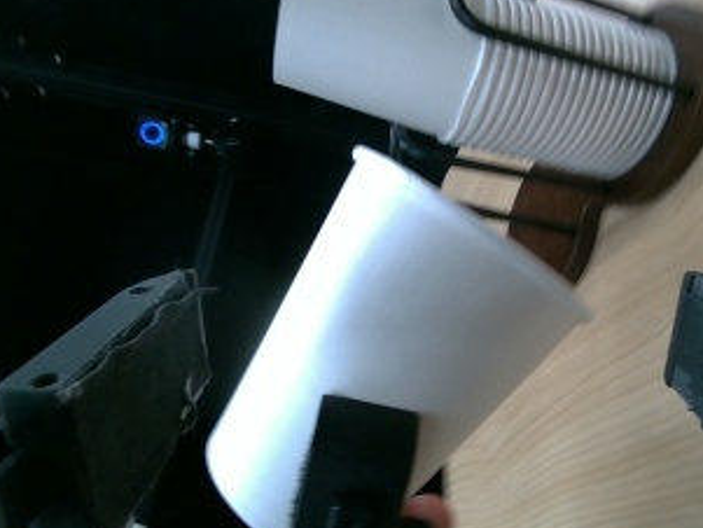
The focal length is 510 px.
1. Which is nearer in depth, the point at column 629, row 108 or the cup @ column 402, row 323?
The cup @ column 402, row 323
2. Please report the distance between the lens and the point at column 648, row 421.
9.0 inches
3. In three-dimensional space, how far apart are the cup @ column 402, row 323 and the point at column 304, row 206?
53.8 inches
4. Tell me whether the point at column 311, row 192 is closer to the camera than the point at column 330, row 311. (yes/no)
No
